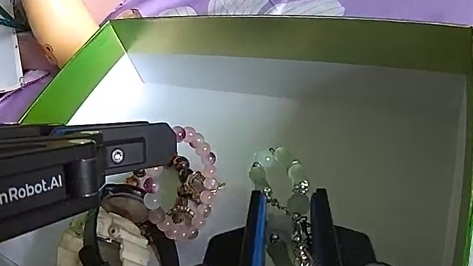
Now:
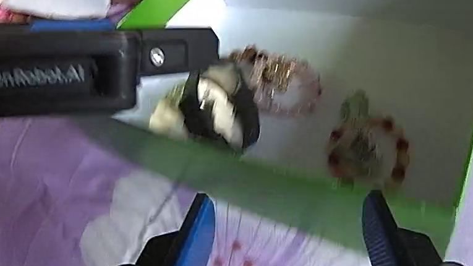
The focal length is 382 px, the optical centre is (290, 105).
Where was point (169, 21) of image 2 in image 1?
[74, 113]
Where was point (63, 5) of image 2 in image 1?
out of view
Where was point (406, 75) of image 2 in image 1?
[356, 187]
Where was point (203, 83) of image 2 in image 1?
[105, 218]
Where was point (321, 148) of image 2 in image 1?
out of view
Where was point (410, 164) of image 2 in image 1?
out of view
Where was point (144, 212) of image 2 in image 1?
out of view
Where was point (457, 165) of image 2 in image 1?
out of view
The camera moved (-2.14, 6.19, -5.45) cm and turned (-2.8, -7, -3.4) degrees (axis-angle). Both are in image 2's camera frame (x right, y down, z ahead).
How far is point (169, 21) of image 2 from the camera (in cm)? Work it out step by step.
In image 1: (74, 113)
Lens distortion: too large to triangulate
Estimated depth ≈ 33.5 cm
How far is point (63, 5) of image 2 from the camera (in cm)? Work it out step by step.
In image 1: out of view, so can't triangulate
Estimated depth ≈ 41.3 cm
